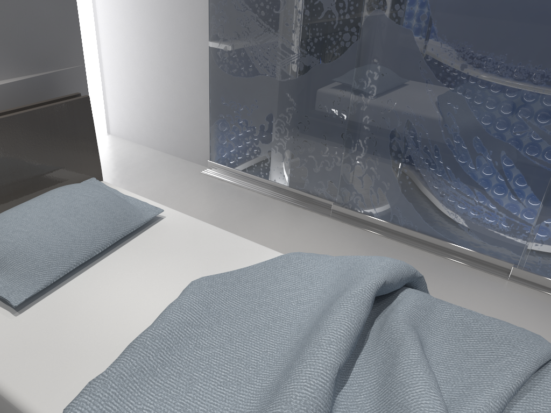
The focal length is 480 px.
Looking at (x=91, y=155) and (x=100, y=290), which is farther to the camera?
(x=91, y=155)

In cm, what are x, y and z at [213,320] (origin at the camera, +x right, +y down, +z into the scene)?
(-19, 35, 146)

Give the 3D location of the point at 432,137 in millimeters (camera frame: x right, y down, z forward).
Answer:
(824, -359, 2497)

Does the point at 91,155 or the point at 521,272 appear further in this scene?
the point at 521,272

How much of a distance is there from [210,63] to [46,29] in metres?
1.16

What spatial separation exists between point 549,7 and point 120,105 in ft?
9.72

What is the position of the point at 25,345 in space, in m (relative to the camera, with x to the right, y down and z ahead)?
(-0.72, 0.40, 1.38)

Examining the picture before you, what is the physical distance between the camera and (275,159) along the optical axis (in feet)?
10.3

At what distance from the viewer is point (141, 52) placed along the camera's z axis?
3.44m

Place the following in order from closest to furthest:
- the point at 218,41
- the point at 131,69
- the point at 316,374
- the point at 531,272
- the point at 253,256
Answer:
the point at 316,374
the point at 253,256
the point at 531,272
the point at 218,41
the point at 131,69

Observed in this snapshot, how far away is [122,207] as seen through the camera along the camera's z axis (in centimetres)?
191

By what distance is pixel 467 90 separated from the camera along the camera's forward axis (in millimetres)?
2317

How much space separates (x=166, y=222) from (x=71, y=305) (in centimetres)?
57

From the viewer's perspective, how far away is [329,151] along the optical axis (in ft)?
9.49

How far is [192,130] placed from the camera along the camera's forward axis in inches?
137

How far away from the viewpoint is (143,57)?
136 inches

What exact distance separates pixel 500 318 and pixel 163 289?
1591 millimetres

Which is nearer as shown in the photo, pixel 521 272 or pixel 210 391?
pixel 210 391

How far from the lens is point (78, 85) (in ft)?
7.72

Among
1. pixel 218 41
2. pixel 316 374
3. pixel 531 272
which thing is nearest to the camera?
pixel 316 374

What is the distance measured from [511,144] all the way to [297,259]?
1.29 meters

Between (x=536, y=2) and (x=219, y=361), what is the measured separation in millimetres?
1952

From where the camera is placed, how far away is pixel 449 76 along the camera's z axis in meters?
2.34
